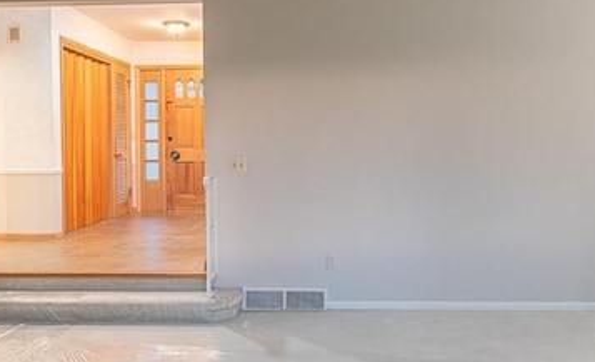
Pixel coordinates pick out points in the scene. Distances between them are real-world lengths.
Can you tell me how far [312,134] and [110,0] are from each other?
1.84m

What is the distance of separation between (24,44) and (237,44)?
3082mm

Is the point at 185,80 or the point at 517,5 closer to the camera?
the point at 517,5

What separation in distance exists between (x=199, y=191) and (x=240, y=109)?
467 cm

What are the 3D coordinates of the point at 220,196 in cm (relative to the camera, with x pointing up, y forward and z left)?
(-11, 492, 58)

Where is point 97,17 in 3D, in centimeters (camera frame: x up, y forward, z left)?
(191, 757, 234)

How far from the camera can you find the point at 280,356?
3.79 m

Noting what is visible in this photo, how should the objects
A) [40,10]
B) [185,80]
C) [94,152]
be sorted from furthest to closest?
[185,80] > [94,152] > [40,10]

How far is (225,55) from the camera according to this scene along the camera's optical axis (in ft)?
15.9

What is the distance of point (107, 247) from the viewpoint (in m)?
6.11

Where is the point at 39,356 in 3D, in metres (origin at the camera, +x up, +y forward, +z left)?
(-1.03, 3.82, 1.53)

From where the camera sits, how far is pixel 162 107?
937cm

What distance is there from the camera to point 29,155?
6780 mm

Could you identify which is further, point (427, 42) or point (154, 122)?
point (154, 122)

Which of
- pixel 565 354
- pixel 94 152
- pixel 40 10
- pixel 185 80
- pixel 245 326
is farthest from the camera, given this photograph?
pixel 185 80

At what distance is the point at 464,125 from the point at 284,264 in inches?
67.2

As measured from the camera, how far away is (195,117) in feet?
30.6

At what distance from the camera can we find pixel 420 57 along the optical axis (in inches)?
189

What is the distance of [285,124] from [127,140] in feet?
15.8

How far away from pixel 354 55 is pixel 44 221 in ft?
12.8

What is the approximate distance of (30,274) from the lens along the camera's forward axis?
4.89 meters

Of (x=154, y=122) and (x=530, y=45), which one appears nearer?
(x=530, y=45)

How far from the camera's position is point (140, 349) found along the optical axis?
3.93 metres
